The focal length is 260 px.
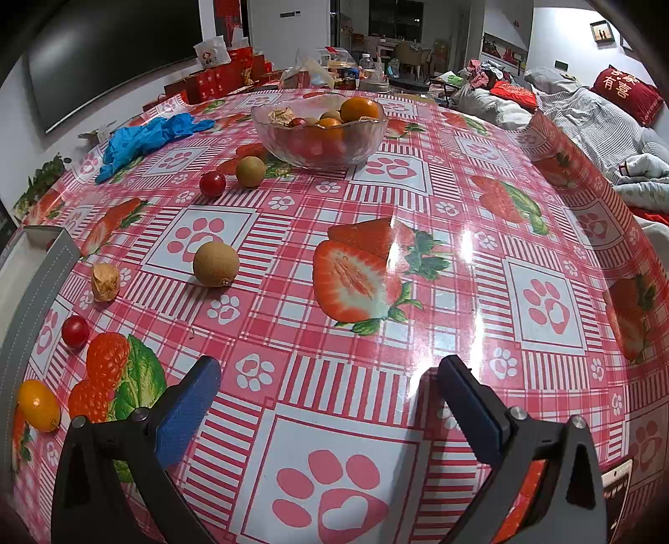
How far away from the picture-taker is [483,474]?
0.078m

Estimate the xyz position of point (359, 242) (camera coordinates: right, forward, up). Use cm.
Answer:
(2.0, 15.9, 2.7)

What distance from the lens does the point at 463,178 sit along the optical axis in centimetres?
21.3

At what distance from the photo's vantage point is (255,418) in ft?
0.326

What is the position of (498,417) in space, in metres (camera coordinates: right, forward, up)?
(0.054, 0.060, -0.041)

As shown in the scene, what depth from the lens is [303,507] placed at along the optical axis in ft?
0.249

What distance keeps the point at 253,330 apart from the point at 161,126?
387 mm

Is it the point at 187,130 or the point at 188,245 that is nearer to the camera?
the point at 188,245

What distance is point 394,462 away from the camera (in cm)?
8.7

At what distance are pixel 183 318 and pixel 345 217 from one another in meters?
0.123

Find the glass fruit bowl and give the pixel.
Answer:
[320,129]

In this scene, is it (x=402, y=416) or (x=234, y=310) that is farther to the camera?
(x=234, y=310)

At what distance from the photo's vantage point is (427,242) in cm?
15.9

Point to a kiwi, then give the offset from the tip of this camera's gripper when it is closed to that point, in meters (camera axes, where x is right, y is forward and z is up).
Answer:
(216,263), offset (-0.059, -0.004, 0.048)

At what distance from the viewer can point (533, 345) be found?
0.376ft

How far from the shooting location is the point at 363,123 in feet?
0.537

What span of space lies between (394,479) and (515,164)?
0.377 m

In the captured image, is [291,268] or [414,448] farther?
[291,268]

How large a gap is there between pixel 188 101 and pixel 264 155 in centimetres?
187.1
